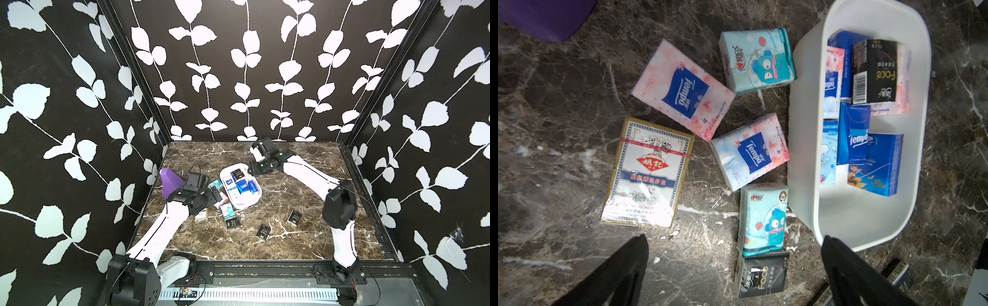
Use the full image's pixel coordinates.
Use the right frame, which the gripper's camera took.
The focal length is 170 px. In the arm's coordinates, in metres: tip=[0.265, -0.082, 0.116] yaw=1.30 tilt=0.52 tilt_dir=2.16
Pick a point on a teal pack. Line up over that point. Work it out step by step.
Teal pack: at (763, 216)
Where the gripper would land: (705, 189)
Error right in the image ≈ 0.056 m
Error up in the image ≈ -0.026 m
Image right, in the arm's axes = (cos(yaw), sin(yaw)) = (cos(1.30), sin(1.30)) = (0.267, 0.964)
Image up, in the arm's axes = (-sin(yaw), cos(yaw)) = (-0.964, 0.267)
Move = error right × image right + error up × image up = 0.056 × (0.267, 0.964) + (-0.026) × (-0.964, 0.267) = (0.040, 0.047) m
New position = tip + move = (0.265, -0.082) + (0.040, 0.047) = (0.305, -0.035) m
Distance to move = √(0.040² + 0.047²) = 0.062 m
Lined up to begin with (within 0.02 m)? 0.062 ≥ 0.02, so no
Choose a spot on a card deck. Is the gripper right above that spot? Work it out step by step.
Card deck: at (649, 172)
Where the gripper would land: (705, 189)
Error right in the image ≈ -0.053 m
Error up in the image ≈ 0.026 m
Image right, in the arm's axes = (cos(yaw), sin(yaw)) = (cos(1.30), sin(1.30)) = (0.267, 0.964)
Image up, in the arm's axes = (-sin(yaw), cos(yaw)) = (-0.964, 0.267)
Move = error right × image right + error up × image up = -0.053 × (0.267, 0.964) + 0.026 × (-0.964, 0.267) = (-0.039, -0.044) m
New position = tip + move = (0.265, -0.082) + (-0.039, -0.044) = (0.226, -0.126) m
Distance to move = √((-0.039)² + (-0.044)²) = 0.059 m
Lined up (within 0.02 m)? 0.059 ≥ 0.02, so no
